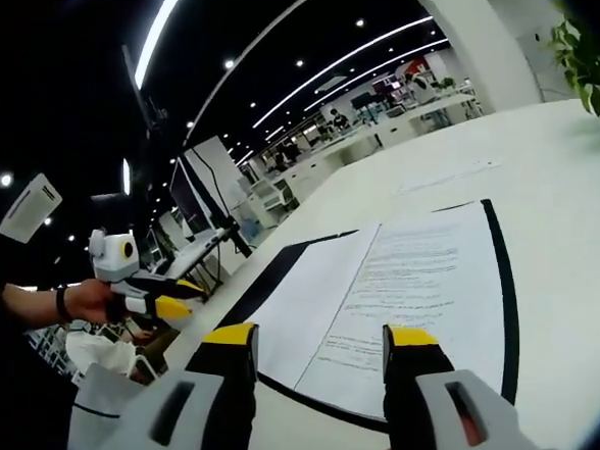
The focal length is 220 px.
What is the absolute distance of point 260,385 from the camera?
0.685 feet

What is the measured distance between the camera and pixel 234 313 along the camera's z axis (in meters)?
0.412

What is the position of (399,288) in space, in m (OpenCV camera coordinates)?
(0.111, 0.071, 0.217)

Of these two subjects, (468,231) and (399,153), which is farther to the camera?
(399,153)

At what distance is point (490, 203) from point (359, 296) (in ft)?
0.808

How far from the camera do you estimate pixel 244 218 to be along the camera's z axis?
4.244m

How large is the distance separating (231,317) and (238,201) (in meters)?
4.071

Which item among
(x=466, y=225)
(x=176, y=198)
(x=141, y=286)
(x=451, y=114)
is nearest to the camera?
(x=466, y=225)

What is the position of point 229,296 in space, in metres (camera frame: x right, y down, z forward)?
(-0.184, 0.180, 0.510)

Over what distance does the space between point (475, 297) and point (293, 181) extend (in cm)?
294.4

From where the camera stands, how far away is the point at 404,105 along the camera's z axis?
3.450 metres

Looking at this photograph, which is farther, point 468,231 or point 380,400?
point 468,231

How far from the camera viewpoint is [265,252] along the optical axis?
24.99 inches

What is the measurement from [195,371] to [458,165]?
0.558 m

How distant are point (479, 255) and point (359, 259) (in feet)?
0.585

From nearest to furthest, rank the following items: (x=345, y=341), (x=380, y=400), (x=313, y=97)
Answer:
(x=380, y=400) → (x=345, y=341) → (x=313, y=97)

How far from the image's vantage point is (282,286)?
40.1 cm

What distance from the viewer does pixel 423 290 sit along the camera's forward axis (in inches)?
7.57

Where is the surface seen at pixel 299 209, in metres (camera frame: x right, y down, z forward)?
(-0.002, -0.062, 0.871)

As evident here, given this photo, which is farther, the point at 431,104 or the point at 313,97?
the point at 313,97

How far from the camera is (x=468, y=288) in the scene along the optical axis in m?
0.154

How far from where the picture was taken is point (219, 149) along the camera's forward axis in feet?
15.341

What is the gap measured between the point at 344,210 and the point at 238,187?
3785mm
